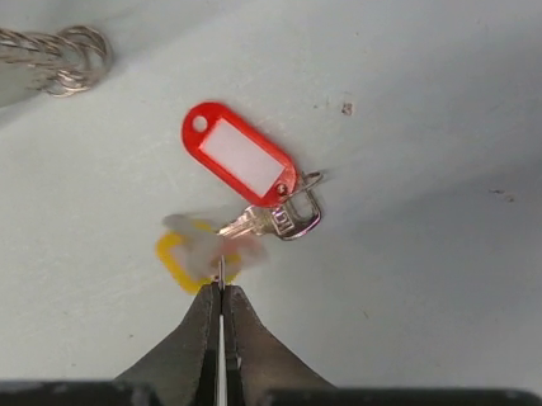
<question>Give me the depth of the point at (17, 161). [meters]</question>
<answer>about 0.200 m</answer>
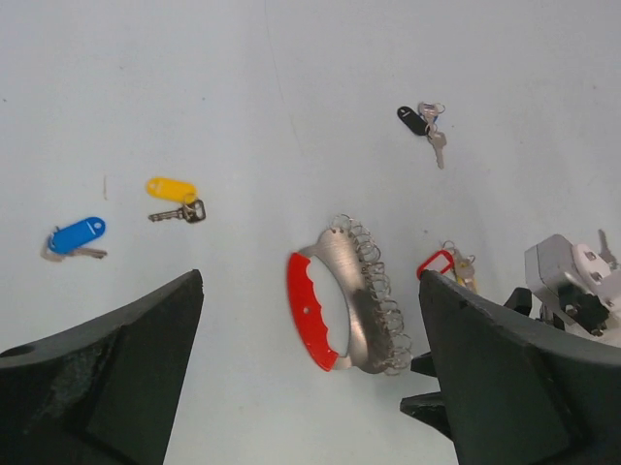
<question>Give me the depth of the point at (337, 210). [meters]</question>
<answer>about 0.410 m</answer>
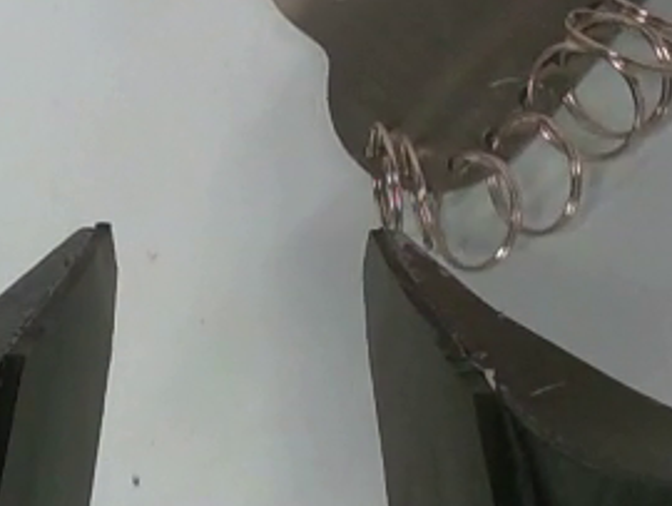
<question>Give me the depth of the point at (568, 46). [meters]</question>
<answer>about 0.184 m</answer>
